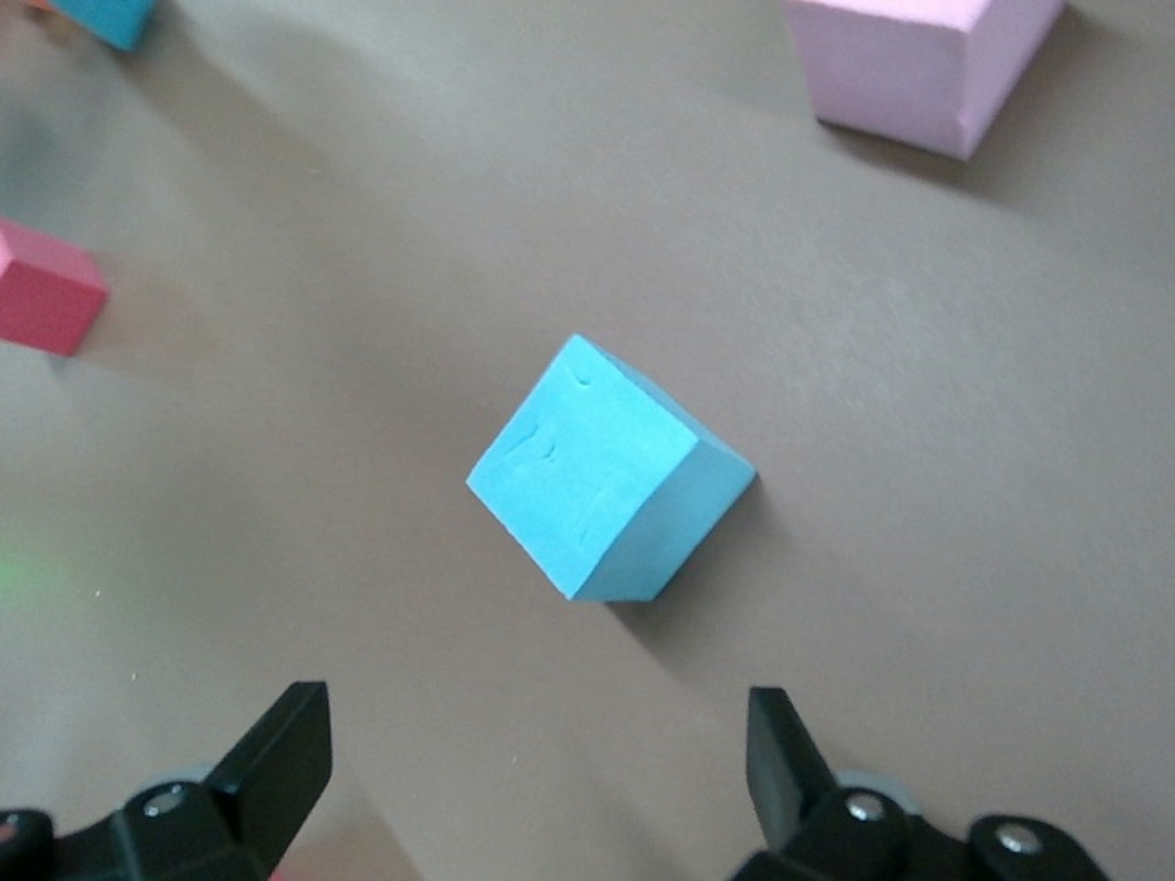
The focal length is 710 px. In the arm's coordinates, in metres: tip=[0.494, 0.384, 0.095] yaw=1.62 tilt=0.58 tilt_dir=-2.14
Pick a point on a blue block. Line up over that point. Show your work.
Blue block: at (601, 476)
Going straight down, the gripper lands at: (701, 661)
Error right in the image: about -0.009 m
Error up in the image: about 0.060 m
Image right, in the arm's axes = (cos(yaw), sin(yaw)) = (cos(1.62), sin(1.62)) = (-0.049, 0.999)
Image up, in the arm's axes = (-sin(yaw), cos(yaw)) = (-0.999, -0.049)
Move = error right * image right + error up * image up = -0.009 * (-0.049, 0.999) + 0.060 * (-0.999, -0.049) = (-0.059, -0.012) m
Target = tip + move = (0.494, 0.384) + (-0.059, -0.012) = (0.435, 0.372) m
Length of the move = sqrt((-0.059)^2 + (-0.012)^2) = 0.060 m
Lined up before the move (within 0.02 m)? 0.060 >= 0.02, so no
